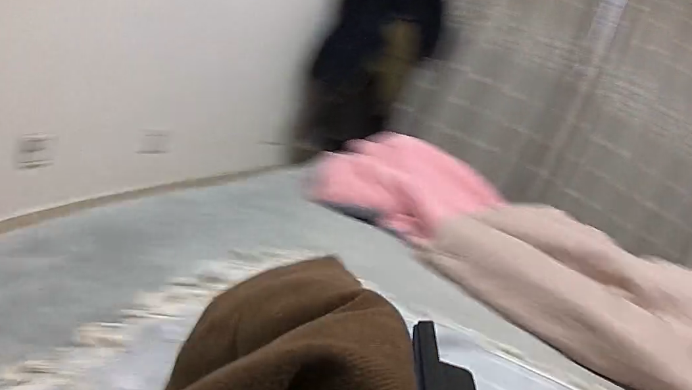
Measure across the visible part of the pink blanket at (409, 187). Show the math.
Actual size ≈ 38.3 cm
Endpoints: (329, 153), (468, 213)
Size in the image = √((468 - 329)² + (213 - 153)²) = 151 px
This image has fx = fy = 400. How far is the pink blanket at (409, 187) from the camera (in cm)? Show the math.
Distance from the camera = focal length · actual size / size in the image = 400 · 38.3 / 151 = 101.5 cm
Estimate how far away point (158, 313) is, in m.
0.313
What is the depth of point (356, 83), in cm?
185.6
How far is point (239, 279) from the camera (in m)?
0.431
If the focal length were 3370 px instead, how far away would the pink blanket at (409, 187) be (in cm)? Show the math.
Distance from the camera = focal length · actual size / size in the image = 3370 · 38.3 / 151 = 854.8 cm
